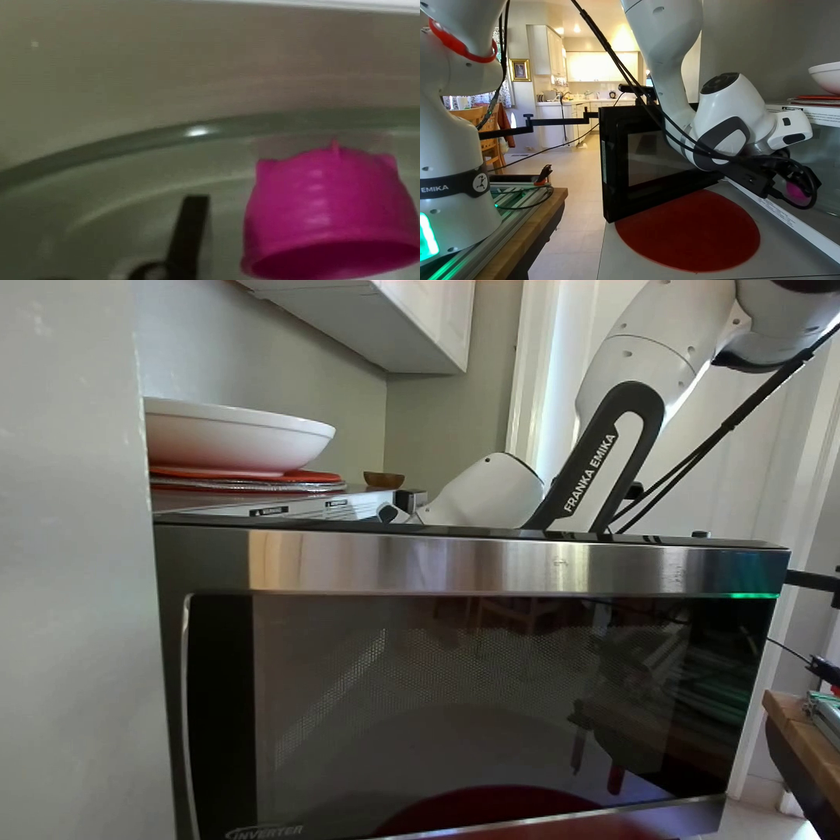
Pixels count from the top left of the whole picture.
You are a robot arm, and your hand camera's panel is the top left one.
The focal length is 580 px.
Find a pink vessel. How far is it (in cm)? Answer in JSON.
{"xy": [333, 214], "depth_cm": 16.5}
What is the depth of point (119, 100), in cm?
18.9
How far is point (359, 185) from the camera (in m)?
0.17
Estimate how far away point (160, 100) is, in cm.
19.0
